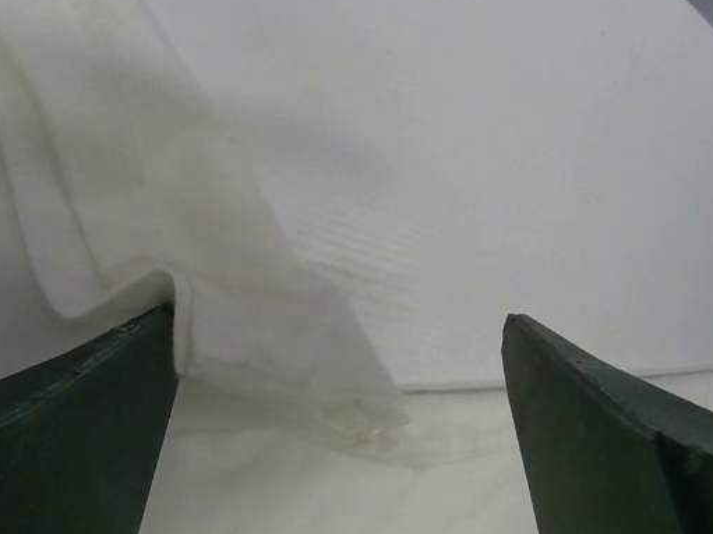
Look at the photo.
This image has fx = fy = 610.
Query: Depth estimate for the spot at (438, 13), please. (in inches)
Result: 8.2
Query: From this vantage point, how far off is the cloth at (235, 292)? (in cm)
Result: 17.5
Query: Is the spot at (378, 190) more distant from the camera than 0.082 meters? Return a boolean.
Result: true
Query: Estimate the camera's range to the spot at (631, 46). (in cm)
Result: 27.6
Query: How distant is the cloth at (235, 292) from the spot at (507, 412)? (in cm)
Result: 14.2
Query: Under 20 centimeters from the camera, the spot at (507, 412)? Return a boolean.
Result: false
